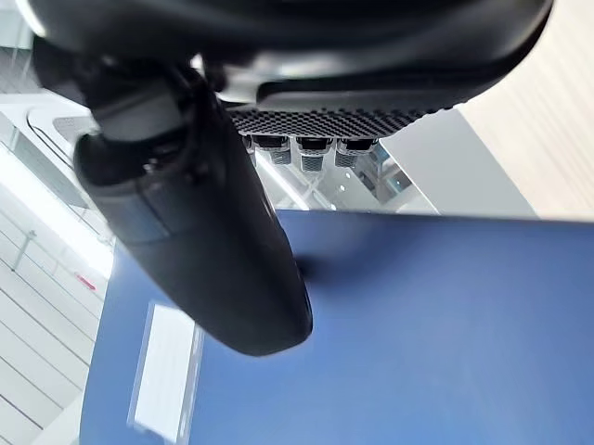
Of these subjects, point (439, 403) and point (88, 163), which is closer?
point (88, 163)

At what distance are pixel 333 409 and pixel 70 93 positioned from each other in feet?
0.391

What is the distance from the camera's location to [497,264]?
8.5 cm

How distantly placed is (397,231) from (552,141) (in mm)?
275

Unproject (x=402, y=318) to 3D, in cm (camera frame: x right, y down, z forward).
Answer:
(3.3, 3.1, 9.3)

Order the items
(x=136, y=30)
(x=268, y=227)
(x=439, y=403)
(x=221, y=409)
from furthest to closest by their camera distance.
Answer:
(x=221, y=409) > (x=439, y=403) > (x=268, y=227) > (x=136, y=30)

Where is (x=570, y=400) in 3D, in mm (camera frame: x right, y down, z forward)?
(73, 48, 74)

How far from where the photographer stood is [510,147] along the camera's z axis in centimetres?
36.9

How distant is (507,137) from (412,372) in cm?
38.0

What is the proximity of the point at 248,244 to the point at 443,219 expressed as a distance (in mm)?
68

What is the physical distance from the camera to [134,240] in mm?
51

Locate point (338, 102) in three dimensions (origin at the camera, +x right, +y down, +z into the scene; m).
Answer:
(0.007, -0.025, 0.056)

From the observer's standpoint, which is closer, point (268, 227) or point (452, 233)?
point (268, 227)

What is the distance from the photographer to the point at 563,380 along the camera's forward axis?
0.074m

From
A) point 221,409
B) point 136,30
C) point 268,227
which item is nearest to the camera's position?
point 136,30

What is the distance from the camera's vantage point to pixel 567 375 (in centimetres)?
7.4

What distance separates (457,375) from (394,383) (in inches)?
0.77

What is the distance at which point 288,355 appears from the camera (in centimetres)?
11.4

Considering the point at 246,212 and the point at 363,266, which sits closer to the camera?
the point at 246,212

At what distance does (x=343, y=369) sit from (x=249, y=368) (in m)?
0.051

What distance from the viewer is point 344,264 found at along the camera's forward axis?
0.106 meters

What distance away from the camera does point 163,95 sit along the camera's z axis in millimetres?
44

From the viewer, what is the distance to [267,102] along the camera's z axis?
0.179ft
